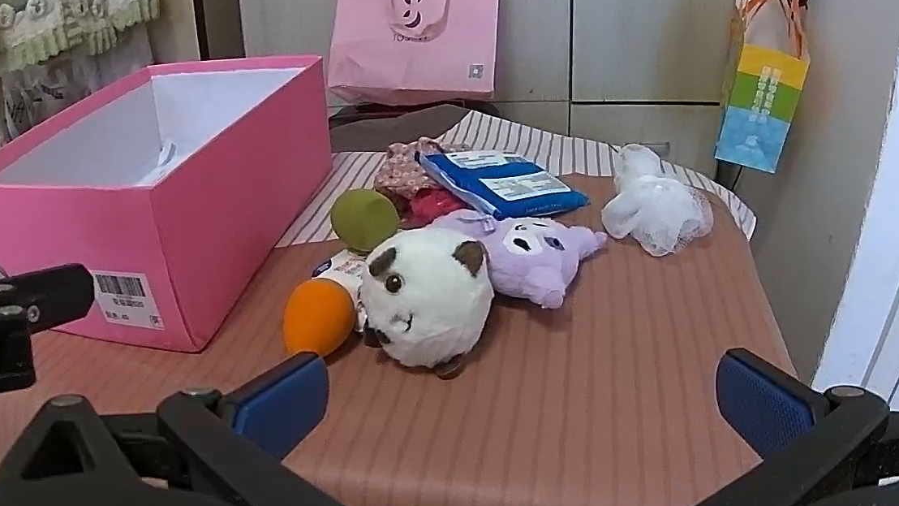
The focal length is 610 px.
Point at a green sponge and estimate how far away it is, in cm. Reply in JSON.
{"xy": [365, 219], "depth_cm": 38.0}
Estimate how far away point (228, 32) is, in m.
1.34
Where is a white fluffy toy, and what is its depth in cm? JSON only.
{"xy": [428, 292], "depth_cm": 29.4}
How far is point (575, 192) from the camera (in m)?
0.49
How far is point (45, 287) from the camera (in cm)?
14.8
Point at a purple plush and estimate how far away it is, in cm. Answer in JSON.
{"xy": [536, 256], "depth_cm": 36.3}
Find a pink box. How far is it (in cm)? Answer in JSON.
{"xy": [176, 175], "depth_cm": 29.3}
